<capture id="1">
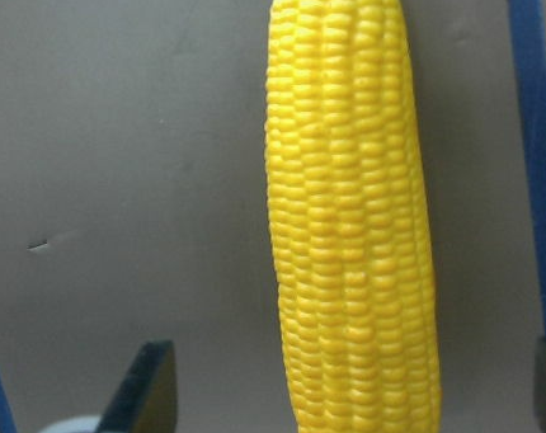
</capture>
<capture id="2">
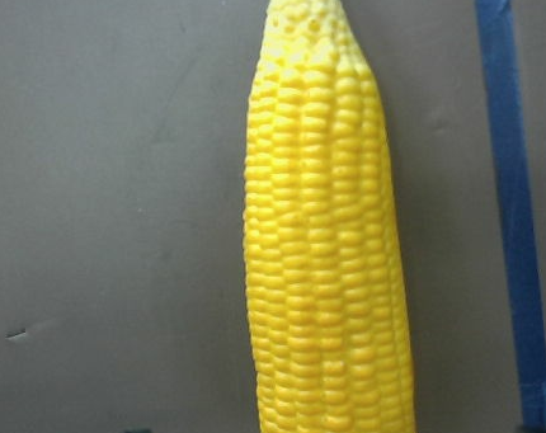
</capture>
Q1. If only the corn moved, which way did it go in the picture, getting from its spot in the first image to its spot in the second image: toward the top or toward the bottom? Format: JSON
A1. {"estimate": "toward the bottom"}

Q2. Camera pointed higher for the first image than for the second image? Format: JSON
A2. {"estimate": "no"}

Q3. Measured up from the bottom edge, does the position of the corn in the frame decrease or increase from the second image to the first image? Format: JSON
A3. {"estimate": "increase"}

